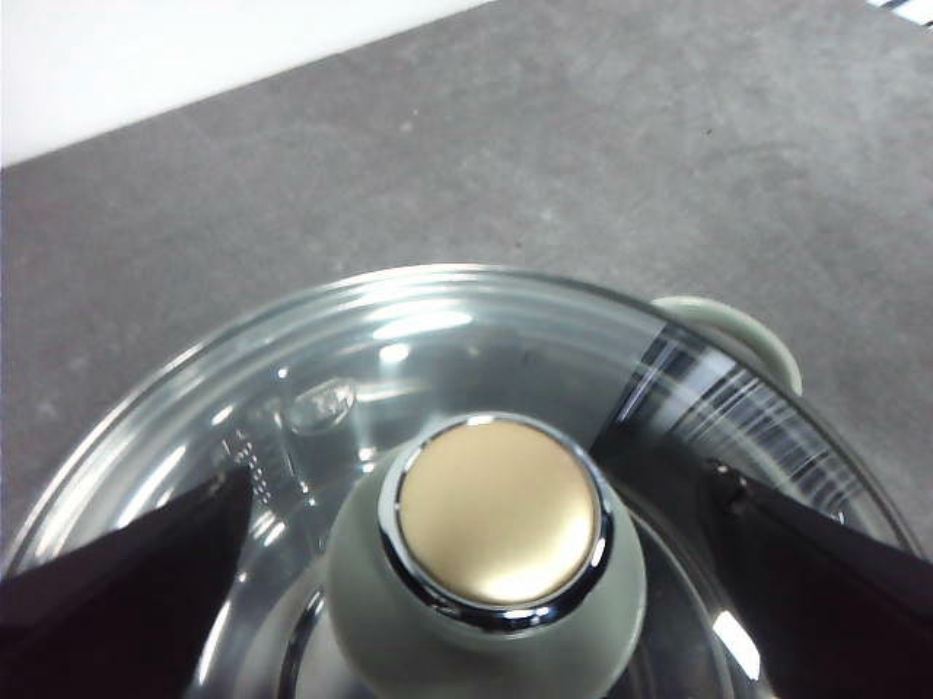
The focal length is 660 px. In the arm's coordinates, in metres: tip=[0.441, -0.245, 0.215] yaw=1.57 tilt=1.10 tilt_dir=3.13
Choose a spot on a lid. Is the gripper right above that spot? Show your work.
Lid: at (312, 392)
Going straight down, the gripper lands at: (476, 494)
Error right in the image ≈ -0.056 m
Error up in the image ≈ 0.077 m
Image right, in the arm's axes = (cos(yaw), sin(yaw)) = (cos(1.57), sin(1.57)) = (0.001, 1.000)
Image up, in the arm's axes = (-sin(yaw), cos(yaw)) = (-1.000, 0.001)
Move = error right × image right + error up × image up = -0.056 × (0.001, 1.000) + 0.077 × (-1.000, 0.001) = (-0.077, -0.056) m
Target = tip + move = (0.441, -0.245) + (-0.077, -0.056) = (0.364, -0.301) m
Distance to move = √((-0.077)² + (-0.056)²) = 0.095 m
Lined up (within 0.02 m)? 0.095 ≥ 0.02, so no
